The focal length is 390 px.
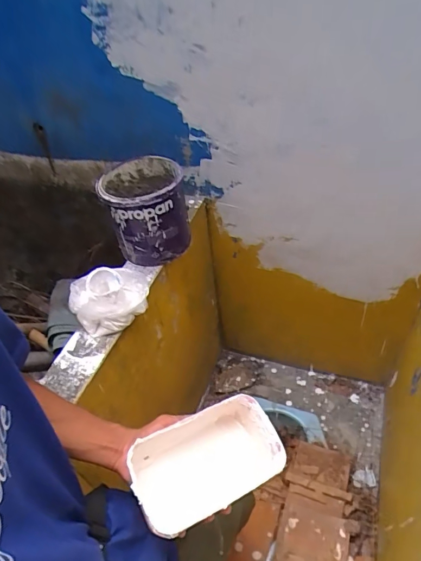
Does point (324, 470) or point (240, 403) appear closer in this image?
point (240, 403)

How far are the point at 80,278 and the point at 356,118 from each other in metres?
0.66

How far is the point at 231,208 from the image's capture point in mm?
1109

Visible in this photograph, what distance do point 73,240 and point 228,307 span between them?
1.920 feet

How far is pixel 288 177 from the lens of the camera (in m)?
1.00

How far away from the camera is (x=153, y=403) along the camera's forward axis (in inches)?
36.36

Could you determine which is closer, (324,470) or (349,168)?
(349,168)

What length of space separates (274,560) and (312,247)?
861 mm

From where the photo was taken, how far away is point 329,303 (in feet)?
4.08

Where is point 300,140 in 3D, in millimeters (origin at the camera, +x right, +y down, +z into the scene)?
(209, -325, 917)

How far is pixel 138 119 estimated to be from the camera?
100.3 cm

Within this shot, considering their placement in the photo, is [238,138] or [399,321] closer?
[238,138]

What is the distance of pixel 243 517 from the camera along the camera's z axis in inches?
30.07

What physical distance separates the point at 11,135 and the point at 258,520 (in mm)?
1355

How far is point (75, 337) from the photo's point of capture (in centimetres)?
79.9

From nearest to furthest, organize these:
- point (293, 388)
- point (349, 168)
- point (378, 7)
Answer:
point (378, 7) → point (349, 168) → point (293, 388)

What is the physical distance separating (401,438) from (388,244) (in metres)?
0.57

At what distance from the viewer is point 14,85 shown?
42.85 inches

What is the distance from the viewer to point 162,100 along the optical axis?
36.81 inches

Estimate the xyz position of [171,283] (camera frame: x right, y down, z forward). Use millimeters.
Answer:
(-98, 8, 998)

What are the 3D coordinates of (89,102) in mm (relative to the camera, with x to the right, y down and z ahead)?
(-314, -461, 1019)

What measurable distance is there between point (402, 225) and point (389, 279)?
171 mm

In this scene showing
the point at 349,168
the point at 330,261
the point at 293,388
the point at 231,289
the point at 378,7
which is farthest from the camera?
the point at 293,388
